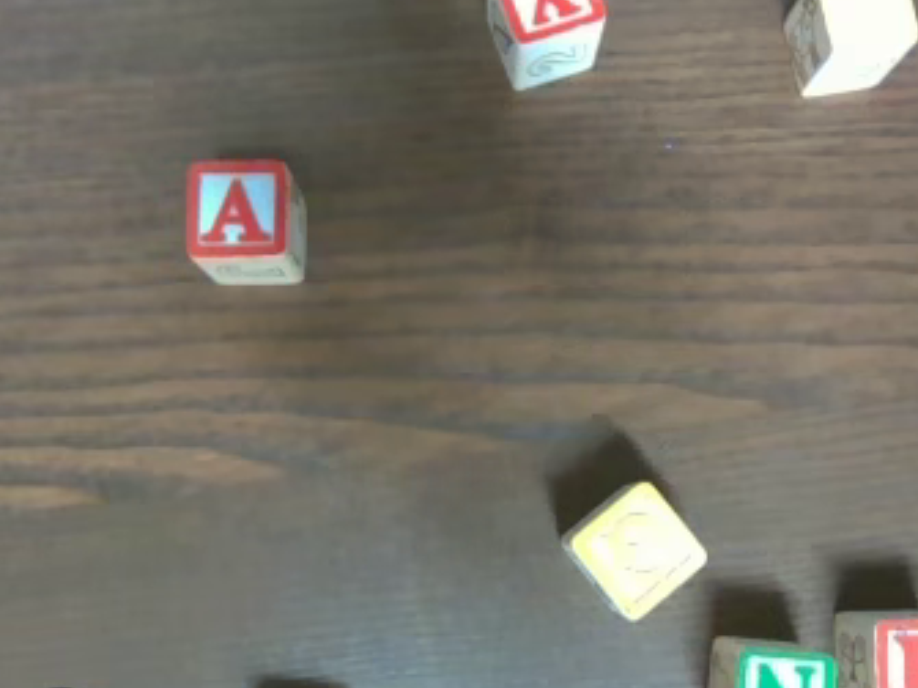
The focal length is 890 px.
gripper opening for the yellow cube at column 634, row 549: 31 mm
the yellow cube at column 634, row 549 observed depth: 260 mm
